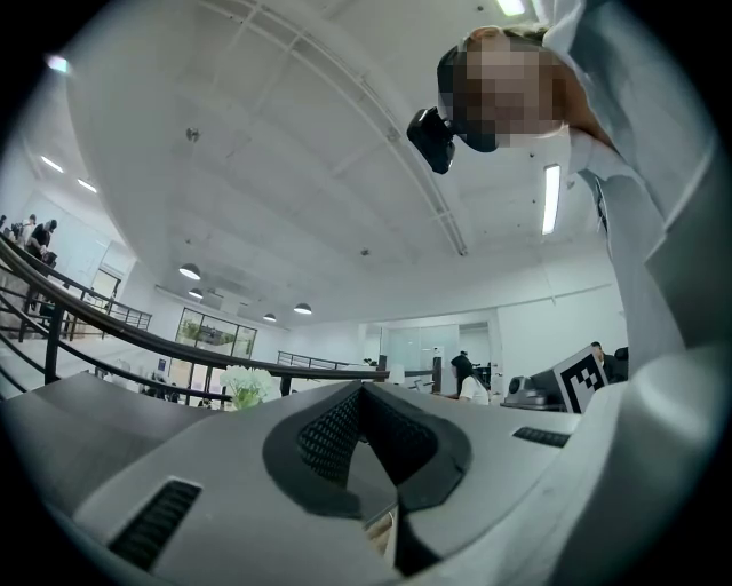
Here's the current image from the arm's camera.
| foreground pick, the spot at (387,254) vs the spot at (448,175) | the spot at (448,175) |
| greater camera distance (the spot at (492,325), the spot at (221,195)) | the spot at (492,325) |
| the spot at (319,214) vs the spot at (364,306) farther | the spot at (364,306) |
| the spot at (400,266) range from camera | 15.1 feet |
| dist the spot at (448,175) to the spot at (400,266) | 8.9 feet |
